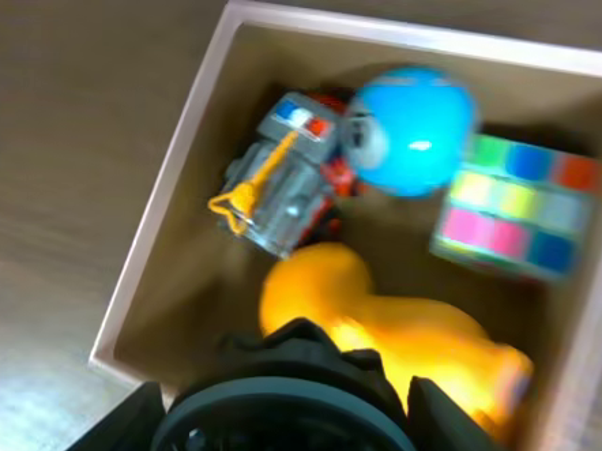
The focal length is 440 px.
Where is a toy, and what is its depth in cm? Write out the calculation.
Location: (410, 113)
Endpoints: (383, 189), (430, 69)
Apparent span = √((430 - 383)² + (189 - 69)²) = 129 px
Physical span ≈ 5.5 cm
Distance from the camera = focal length · physical span / apparent span = 440 · 5.5 / 129 = 18.8 cm
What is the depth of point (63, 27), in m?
0.389
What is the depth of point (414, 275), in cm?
26.6
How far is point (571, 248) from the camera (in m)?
0.194
